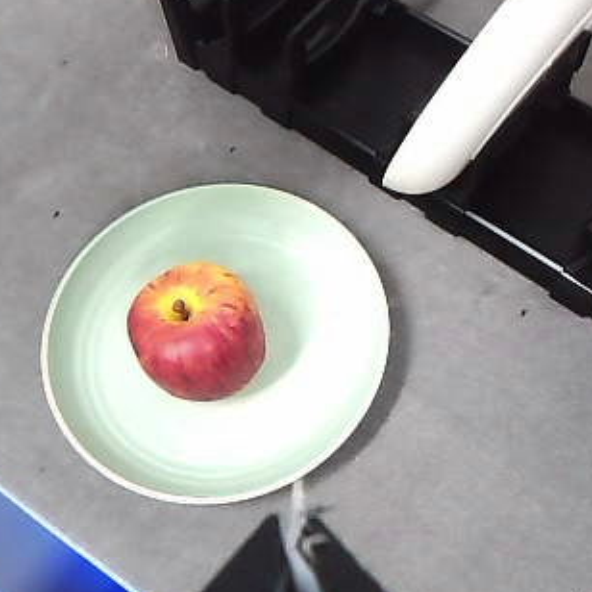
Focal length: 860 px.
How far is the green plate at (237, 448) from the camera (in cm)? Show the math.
Real span ≈ 19.8 cm
Opposite edges: (94, 464), (337, 221)
Apparent span = √((337 - 94)² + (464 - 221)²) = 344 px
Distance = focal length · real span / apparent span = 860 · 19.8 / 344 = 49.5 cm
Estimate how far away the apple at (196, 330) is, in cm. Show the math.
Real span ≈ 7.3 cm
Opposite edges: (167, 272), (228, 394)
Apparent span = √((228 - 167)² + (394 - 272)²) = 136 px
Distance = focal length · real span / apparent span = 860 · 7.3 / 136 = 46.2 cm
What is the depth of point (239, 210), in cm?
53.0
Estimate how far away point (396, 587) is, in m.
0.453
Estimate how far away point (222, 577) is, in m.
0.106
